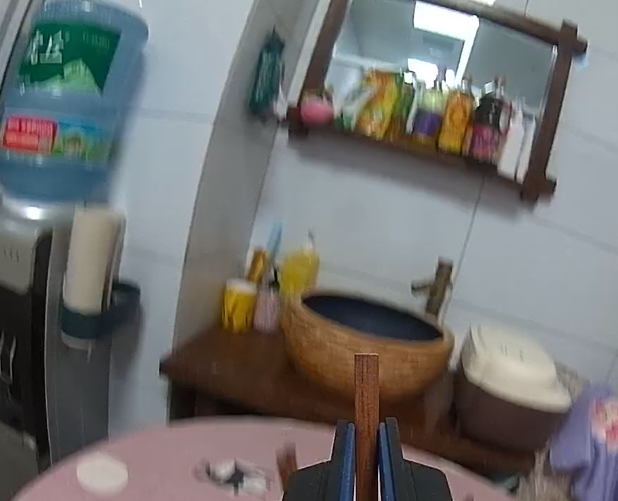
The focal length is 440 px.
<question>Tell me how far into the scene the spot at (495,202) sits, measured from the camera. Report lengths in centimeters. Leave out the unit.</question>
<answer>112</answer>
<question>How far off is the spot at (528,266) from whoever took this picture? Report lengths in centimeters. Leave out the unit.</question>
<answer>111</answer>
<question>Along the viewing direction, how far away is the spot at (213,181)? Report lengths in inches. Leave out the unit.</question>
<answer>36</answer>
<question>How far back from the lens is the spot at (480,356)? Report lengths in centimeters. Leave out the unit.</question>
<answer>74</answer>
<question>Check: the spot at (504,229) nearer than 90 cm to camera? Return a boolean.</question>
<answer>false</answer>
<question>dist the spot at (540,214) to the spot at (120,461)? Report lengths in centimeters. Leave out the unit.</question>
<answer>115</answer>
